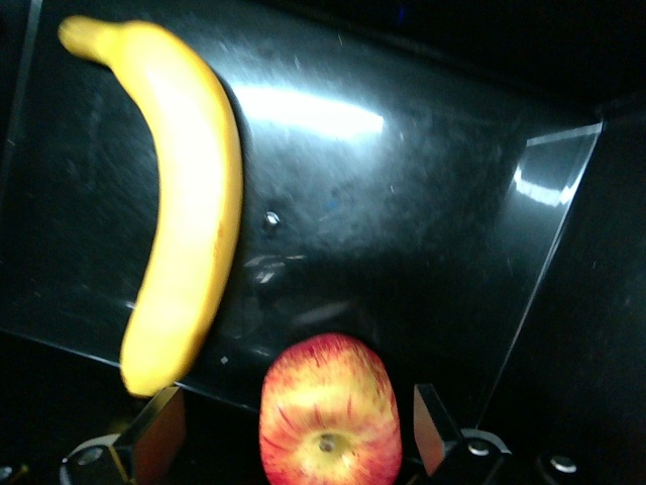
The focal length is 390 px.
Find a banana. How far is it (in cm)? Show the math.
Location: (176, 90)
Edges: (136, 22), (197, 353)
Span in pixels = √((197 − 136)² + (353 − 22)²) = 337 px
Actual span ≈ 16.2 cm
Distance = focal length × actual span / span in pixels = 390 × 16.2 / 337 = 18.7 cm
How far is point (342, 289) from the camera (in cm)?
22.1
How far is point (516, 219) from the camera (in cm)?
21.3
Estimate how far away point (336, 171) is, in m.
0.21
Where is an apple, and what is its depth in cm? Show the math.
Location: (328, 406)
Edges: (260, 409), (397, 409)
Span in pixels = 397 − 260 = 137 px
Actual span ≈ 6.1 cm
Distance = focal length × actual span / span in pixels = 390 × 6.1 / 137 = 17.4 cm
